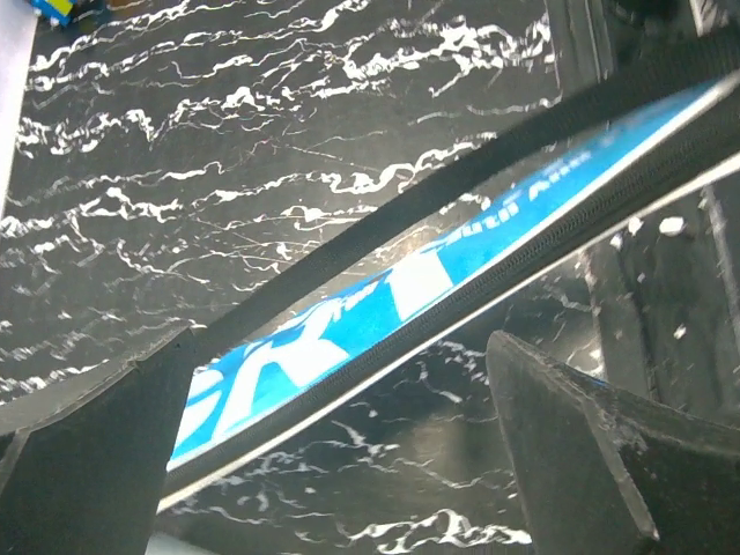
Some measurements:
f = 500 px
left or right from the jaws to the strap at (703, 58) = Right
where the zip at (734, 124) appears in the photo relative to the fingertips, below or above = Above
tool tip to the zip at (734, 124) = 0.157 m
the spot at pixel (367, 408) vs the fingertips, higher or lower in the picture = Lower
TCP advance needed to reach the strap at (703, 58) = 0.091 m
